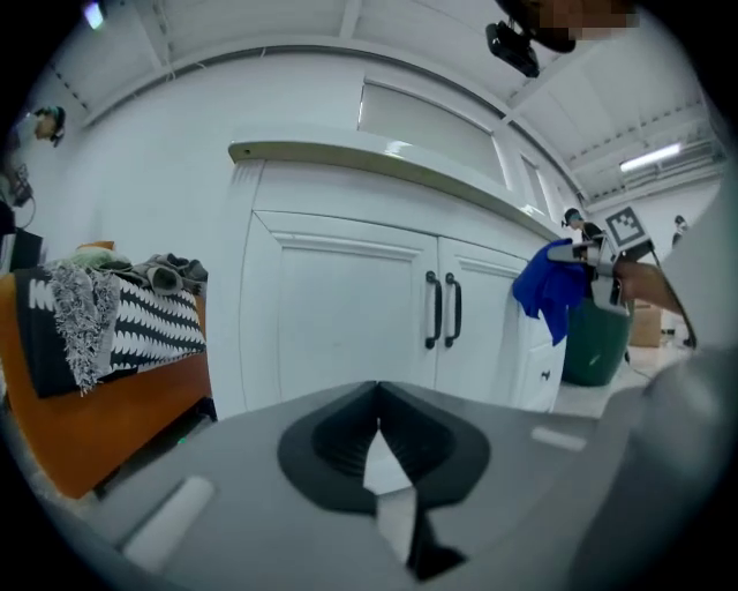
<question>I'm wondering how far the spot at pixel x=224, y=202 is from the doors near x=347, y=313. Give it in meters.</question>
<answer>0.241m</answer>
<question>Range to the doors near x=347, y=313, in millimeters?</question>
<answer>233mm</answer>
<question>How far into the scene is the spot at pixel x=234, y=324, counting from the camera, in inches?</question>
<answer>7.3in</answer>
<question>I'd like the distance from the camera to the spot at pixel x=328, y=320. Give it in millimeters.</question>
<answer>225mm</answer>
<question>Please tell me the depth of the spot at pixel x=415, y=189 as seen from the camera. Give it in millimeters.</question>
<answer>268mm</answer>
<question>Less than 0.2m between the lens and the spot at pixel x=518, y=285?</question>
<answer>No</answer>
